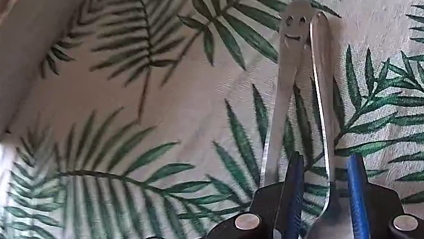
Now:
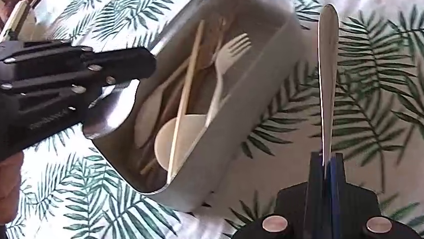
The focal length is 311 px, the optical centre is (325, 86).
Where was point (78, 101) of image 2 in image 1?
moved
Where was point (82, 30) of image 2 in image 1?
out of view
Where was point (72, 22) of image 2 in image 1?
out of view
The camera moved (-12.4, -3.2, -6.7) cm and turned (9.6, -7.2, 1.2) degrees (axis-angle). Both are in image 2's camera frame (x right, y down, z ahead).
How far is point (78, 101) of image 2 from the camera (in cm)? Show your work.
Match in image 1: it moved, so can't triangulate
Depth ≈ 12.8 cm
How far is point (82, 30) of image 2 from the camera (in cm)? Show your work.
Match in image 1: out of view, so can't triangulate
Depth ≈ 40.7 cm
